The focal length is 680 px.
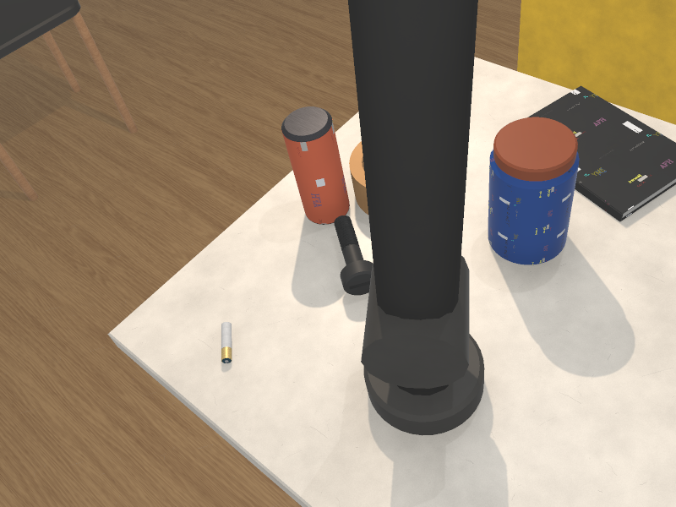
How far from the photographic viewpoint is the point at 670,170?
0.730 meters

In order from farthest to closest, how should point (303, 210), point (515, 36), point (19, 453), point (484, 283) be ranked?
1. point (515, 36)
2. point (19, 453)
3. point (303, 210)
4. point (484, 283)

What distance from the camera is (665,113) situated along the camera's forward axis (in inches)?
42.81

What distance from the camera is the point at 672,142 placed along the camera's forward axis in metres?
0.755

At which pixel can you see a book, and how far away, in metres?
[614,153], 0.758 metres

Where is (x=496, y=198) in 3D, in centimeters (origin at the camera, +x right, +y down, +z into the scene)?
(15.2, -5.2, 64.6)

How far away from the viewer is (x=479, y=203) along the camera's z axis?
75.9 centimetres

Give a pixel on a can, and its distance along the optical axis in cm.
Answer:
(316, 164), 69.8 cm

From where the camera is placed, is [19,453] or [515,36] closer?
[19,453]

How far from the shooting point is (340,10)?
8.159ft

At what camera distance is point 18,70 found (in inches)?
101.23

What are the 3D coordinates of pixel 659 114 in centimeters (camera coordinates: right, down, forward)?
(52.2, -22.6, 109.6)

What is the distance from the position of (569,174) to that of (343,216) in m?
0.244

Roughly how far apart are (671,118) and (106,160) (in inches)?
65.25

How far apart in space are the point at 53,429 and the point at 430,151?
145.8cm

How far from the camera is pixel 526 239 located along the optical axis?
0.659m

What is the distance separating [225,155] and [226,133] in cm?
10.4

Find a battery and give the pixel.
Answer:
[226, 342]

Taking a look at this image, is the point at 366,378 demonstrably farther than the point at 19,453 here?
No

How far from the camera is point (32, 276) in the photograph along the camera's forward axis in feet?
6.147

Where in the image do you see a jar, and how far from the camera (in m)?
[531,189], 0.605 m
